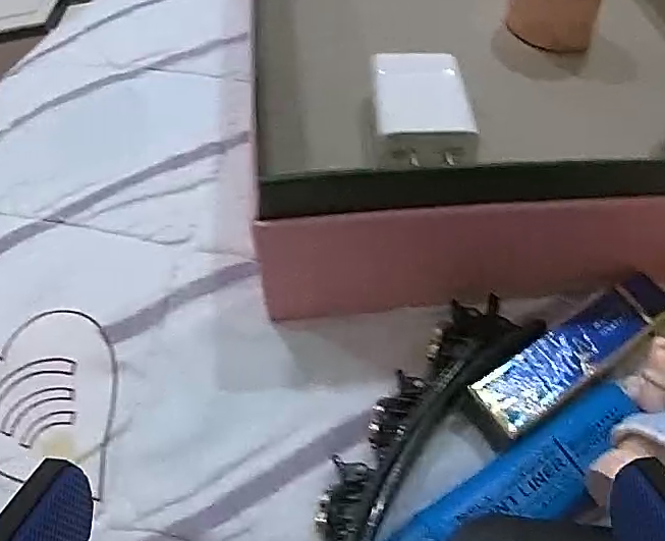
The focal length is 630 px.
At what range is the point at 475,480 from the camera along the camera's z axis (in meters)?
0.160

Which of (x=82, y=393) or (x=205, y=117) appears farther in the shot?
(x=205, y=117)

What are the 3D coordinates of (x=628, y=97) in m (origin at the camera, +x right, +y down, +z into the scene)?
(0.140, -0.083, 0.267)

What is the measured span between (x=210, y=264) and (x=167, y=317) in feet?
0.081

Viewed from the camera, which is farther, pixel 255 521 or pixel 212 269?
pixel 212 269

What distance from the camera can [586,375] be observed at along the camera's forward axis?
0.571 feet

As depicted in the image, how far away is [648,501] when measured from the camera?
3.54 inches

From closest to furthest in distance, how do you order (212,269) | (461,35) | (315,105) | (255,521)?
(255,521), (212,269), (315,105), (461,35)

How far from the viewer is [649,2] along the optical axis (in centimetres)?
32.1

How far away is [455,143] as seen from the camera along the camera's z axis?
0.731ft

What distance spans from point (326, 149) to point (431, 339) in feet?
0.301

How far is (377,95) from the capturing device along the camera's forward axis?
9.12 inches

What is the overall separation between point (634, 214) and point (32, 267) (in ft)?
0.675

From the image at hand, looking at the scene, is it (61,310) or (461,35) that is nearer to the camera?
(61,310)

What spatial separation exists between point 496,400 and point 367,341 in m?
0.045

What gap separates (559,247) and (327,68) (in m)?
0.142

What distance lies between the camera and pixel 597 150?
24.4cm

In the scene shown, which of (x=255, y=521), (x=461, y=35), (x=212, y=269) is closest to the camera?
(x=255, y=521)

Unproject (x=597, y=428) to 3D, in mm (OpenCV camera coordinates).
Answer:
(77, 46, 167)

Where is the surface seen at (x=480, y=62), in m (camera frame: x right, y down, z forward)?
(0.069, -0.098, 0.278)

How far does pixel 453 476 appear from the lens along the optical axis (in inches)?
6.65

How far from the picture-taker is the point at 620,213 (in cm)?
17.5

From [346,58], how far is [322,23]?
33 mm
